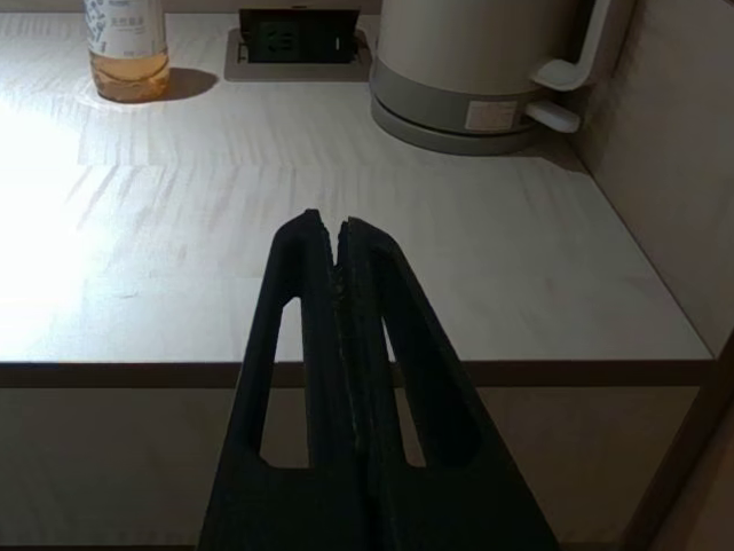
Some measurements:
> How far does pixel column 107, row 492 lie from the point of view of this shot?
422 mm
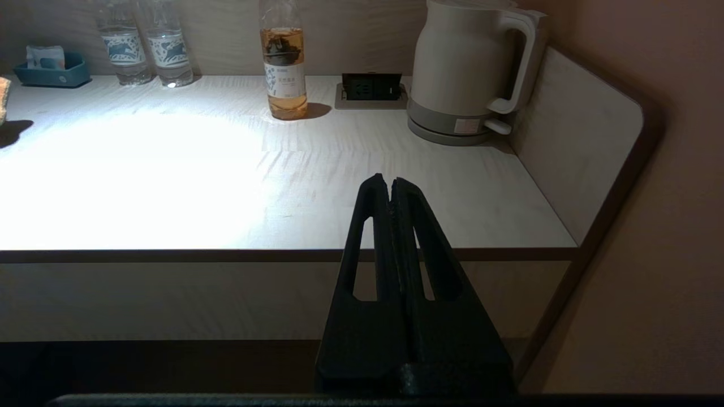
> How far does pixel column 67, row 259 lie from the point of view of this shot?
374 mm
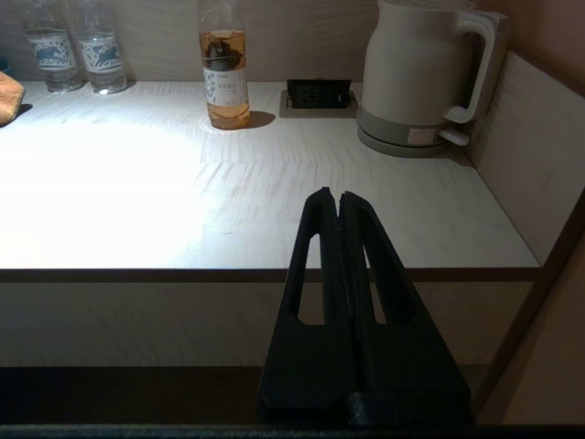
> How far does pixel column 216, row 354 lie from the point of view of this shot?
457 mm
